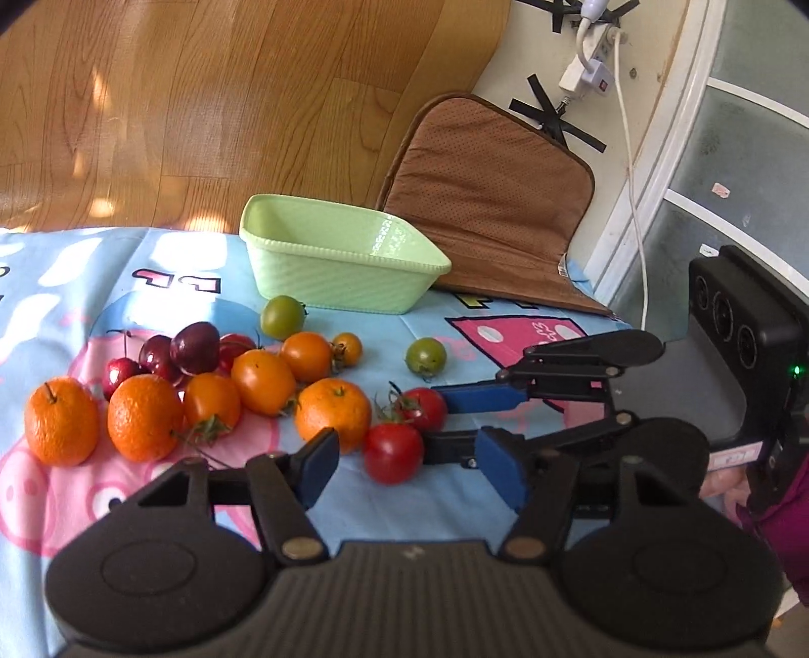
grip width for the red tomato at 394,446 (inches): 1.1
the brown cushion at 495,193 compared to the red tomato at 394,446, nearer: red tomato
